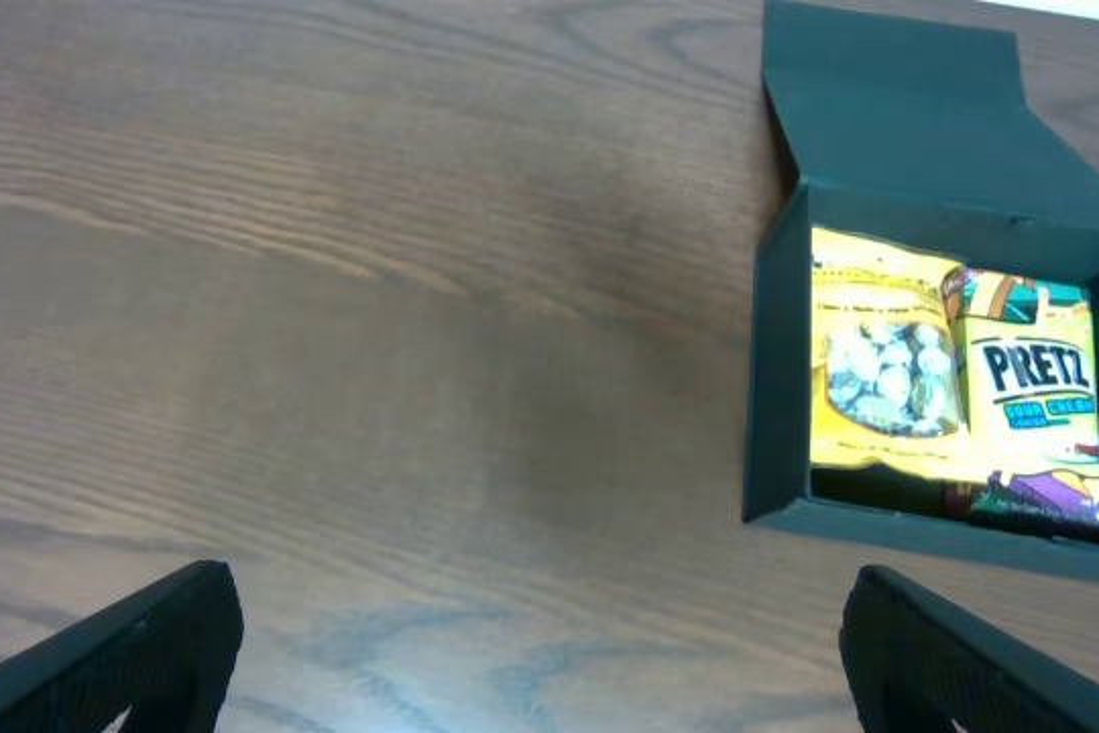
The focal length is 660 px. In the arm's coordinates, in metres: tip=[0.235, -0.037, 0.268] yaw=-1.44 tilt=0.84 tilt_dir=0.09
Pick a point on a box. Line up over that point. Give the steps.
Box: pixel (927, 163)
Where the gripper would land: (510, 626)
Offset right in the image ≈ 0.248 m
Offset up in the image ≈ 0.263 m
Image right, in the arm's axes = (cos(yaw), sin(yaw)) = (cos(-1.44), sin(-1.44)) = (0.130, -0.991)
Image up, in the arm's axes = (-sin(yaw), cos(yaw)) = (0.991, 0.130)
Move = offset right × image right + offset up × image up = 0.248 × (0.130, -0.991) + 0.263 × (0.991, 0.130) = (0.293, -0.212) m
Goal = tip + move = (0.235, -0.037) + (0.293, -0.212) = (0.528, -0.249) m
Length of the move = √(0.293² + (-0.212)²) = 0.362 m
Lined up before the move (within 0.02 m)? 0.362 ≥ 0.02, so no
